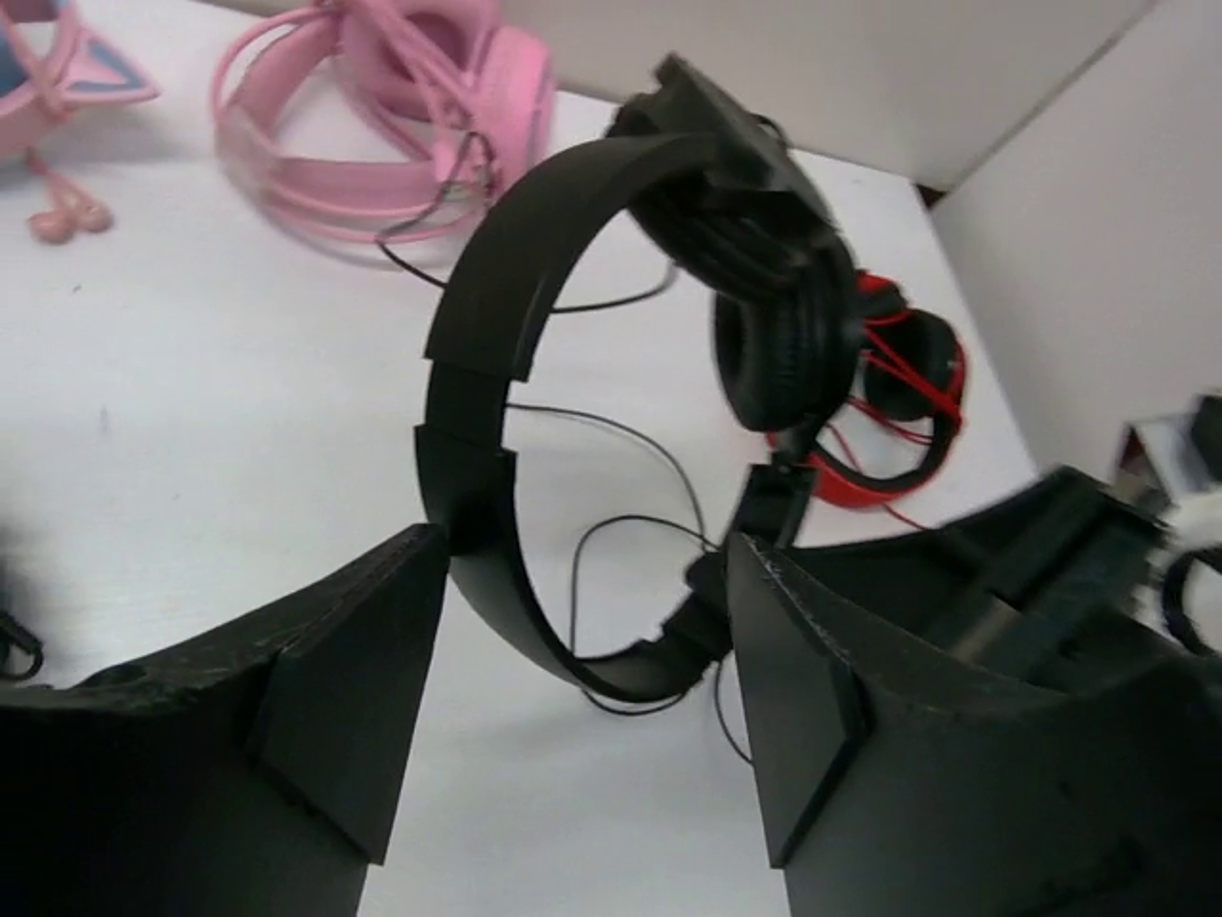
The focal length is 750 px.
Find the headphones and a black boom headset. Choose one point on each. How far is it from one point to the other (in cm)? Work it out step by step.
Headphones: pixel (440, 62), depth ~ 44.7 cm
Black boom headset: pixel (715, 190), depth ~ 17.6 cm
Offset in the image plane ~ 21.8 cm
Depth offset = 44.7 - 17.6 = 27.1 cm
Total distance = sqrt(offset in the image plane**2 + depth offset**2) = sqrt(21.8**2 + 27.1**2) = 34.8 cm
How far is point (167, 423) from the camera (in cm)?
38.2
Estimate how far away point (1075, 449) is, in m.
0.714
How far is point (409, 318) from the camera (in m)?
0.471
